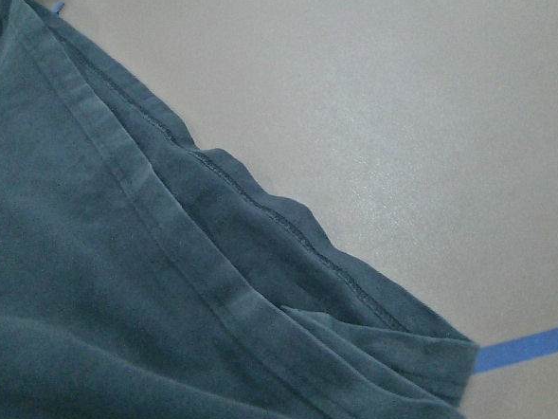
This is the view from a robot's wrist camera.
Point 134,170 is at a depth of 27 centimeters.
Measured from the camera, point 349,235 is 24 centimeters away.
When point 286,98 and point 165,249 are compared by distance to the camera, the closer is point 165,249.
The camera is separated from point 509,83 by 27 centimeters.
